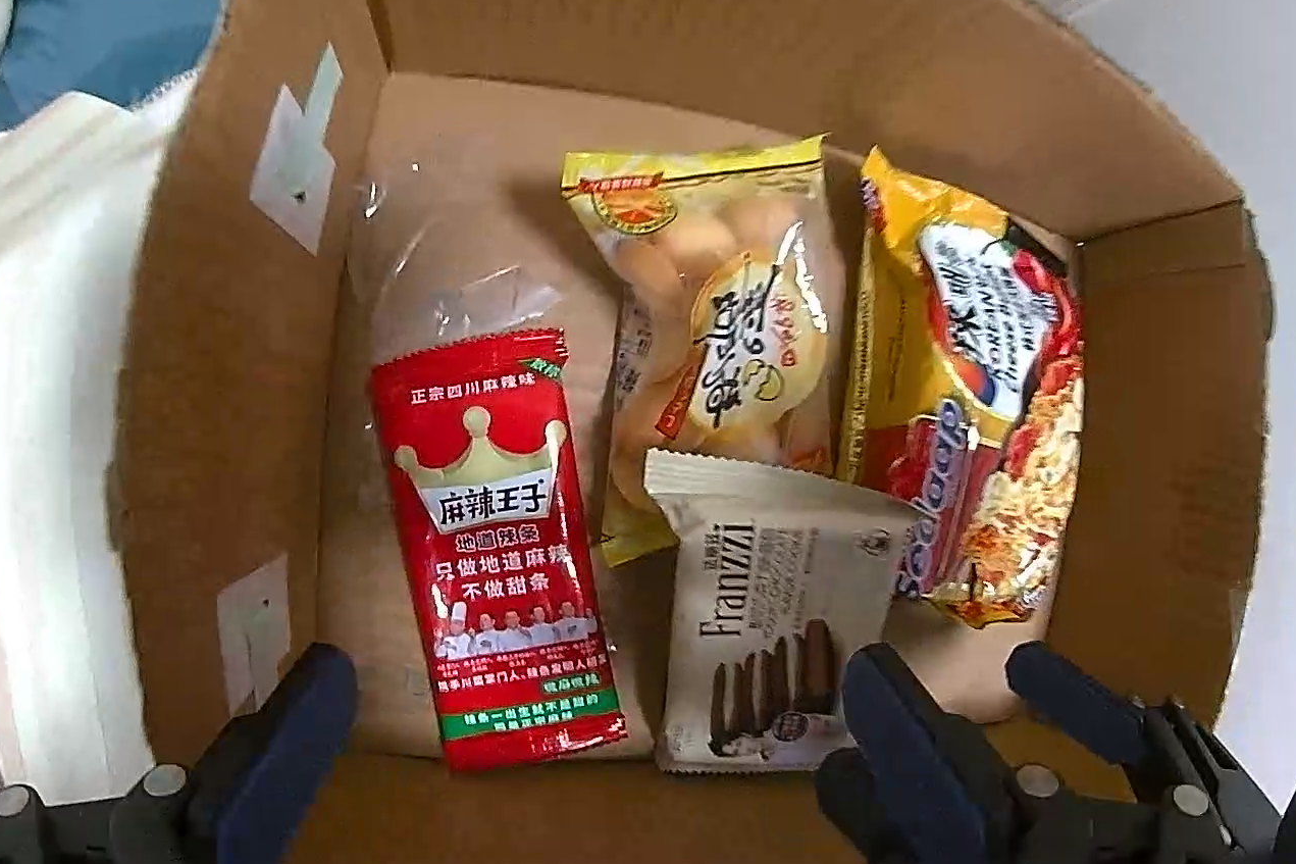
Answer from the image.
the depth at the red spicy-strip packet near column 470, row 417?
roughly 18.2cm
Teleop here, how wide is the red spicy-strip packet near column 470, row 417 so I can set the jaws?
roughly 5.5cm
